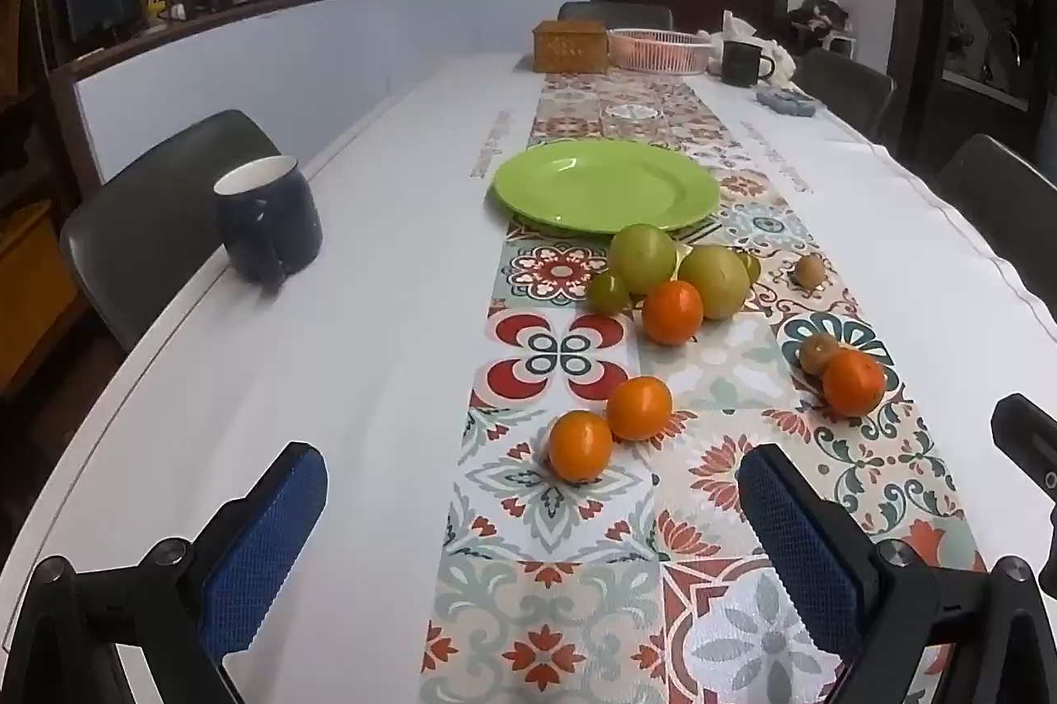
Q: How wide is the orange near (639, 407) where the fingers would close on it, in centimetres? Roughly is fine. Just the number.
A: 3
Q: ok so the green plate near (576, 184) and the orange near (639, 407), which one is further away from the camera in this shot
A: green plate
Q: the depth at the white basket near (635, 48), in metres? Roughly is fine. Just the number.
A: 0.99
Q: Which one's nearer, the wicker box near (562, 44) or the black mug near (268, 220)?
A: black mug
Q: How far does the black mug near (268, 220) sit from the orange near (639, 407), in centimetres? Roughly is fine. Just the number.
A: 30
